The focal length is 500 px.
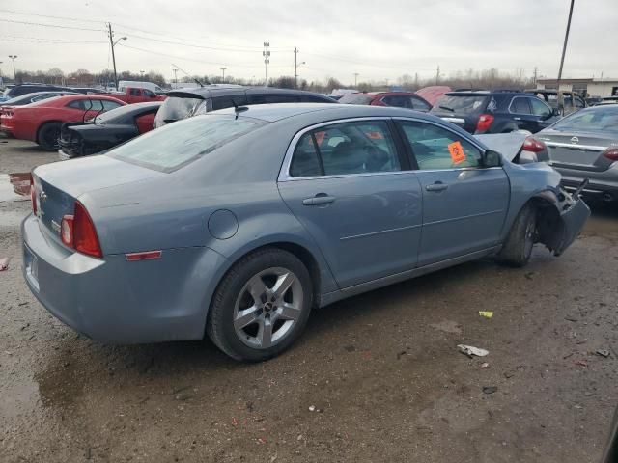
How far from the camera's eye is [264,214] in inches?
115

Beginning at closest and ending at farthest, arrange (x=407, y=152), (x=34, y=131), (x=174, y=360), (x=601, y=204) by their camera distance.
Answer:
1. (x=174, y=360)
2. (x=407, y=152)
3. (x=601, y=204)
4. (x=34, y=131)

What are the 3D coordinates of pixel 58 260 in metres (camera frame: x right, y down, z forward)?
(-1.34, 0.16, 2.65)

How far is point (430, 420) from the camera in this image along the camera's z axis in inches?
104

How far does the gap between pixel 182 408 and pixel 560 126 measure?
7375mm

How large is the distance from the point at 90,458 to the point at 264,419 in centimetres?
84

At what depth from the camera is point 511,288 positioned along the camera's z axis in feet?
14.5

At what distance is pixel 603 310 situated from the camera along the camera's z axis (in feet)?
13.2

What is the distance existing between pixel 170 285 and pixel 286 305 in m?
0.78

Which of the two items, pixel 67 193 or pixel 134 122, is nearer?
pixel 67 193

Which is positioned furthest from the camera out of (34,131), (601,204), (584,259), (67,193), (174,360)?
(34,131)

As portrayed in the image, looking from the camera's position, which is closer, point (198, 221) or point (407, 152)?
point (198, 221)

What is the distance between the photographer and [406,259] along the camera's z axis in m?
3.77

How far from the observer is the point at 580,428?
102 inches

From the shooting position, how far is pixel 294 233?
9.95ft

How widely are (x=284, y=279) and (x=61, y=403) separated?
1.41 metres

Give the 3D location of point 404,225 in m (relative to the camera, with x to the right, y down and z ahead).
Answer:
(0.70, -0.05, 3.63)

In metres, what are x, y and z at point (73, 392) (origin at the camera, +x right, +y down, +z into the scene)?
(-1.34, 0.91, 2.82)

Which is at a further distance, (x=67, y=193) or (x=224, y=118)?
(x=224, y=118)

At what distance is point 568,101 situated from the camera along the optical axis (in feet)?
51.8

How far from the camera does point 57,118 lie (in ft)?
41.9

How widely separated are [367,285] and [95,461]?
2.03 m

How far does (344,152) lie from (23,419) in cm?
246
